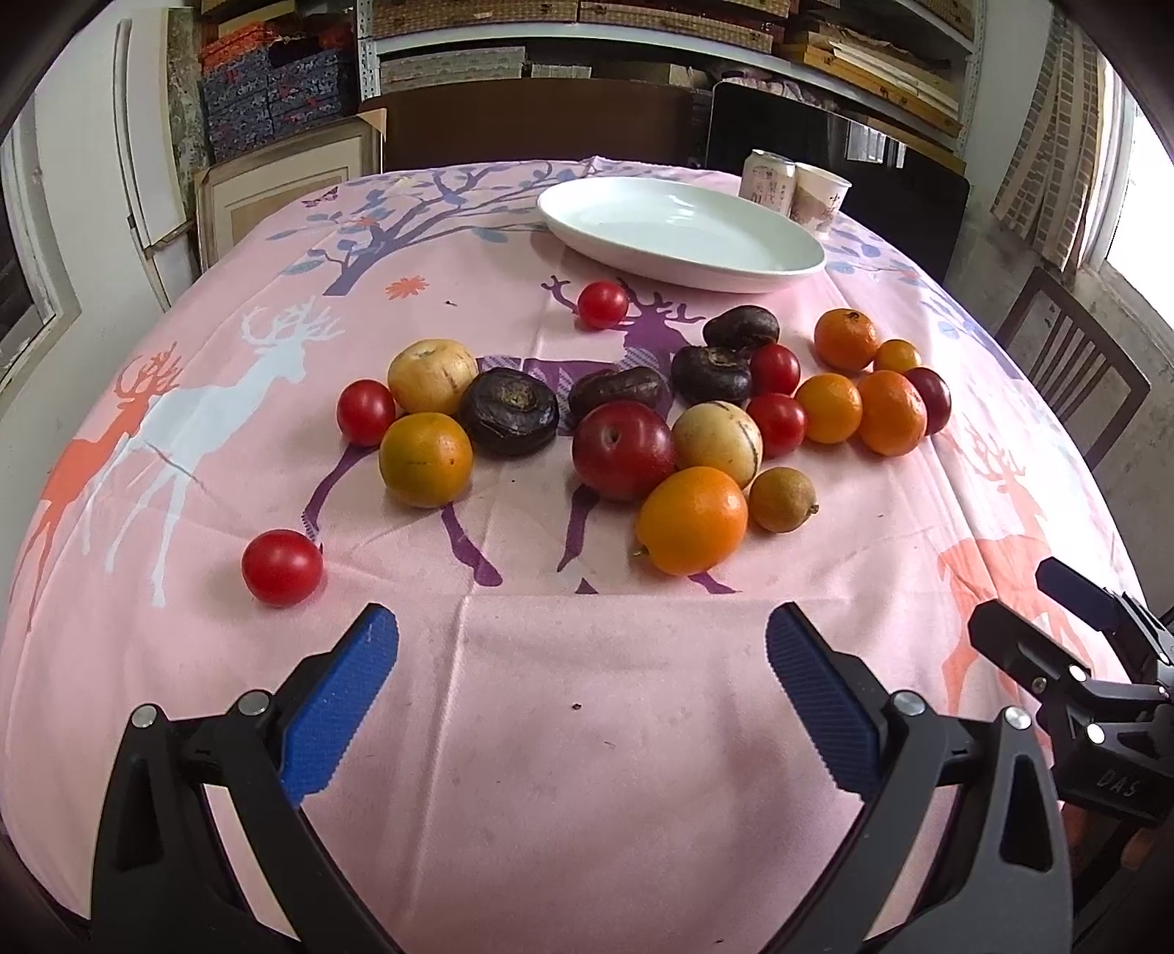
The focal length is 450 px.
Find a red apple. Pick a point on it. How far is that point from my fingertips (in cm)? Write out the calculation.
Where the fingertips would meet: pixel (580, 601), depth ≈ 13.1 cm
Red apple: pixel (621, 448), depth ≈ 16.1 cm
Ahead = object depth - fingertip depth = 16.1 - 13.1 = 3.0 cm
Right of the fingertips ≈ 1.5 cm
Down from the fingertips ≈ -4.7 cm
Straight-line distance = sqrt(ahead^2 + right^2 + down^2) = sqrt(3.0^2 + 1.5^2 + (-4.7)^2) = 5.8 cm
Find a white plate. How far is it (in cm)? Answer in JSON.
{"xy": [674, 233], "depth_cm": 36.8}
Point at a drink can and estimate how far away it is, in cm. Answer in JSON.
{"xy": [768, 177], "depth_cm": 39.0}
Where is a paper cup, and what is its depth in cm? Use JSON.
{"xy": [821, 190], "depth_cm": 38.6}
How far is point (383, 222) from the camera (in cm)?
38.2
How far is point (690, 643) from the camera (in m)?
0.143
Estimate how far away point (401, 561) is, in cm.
16.1
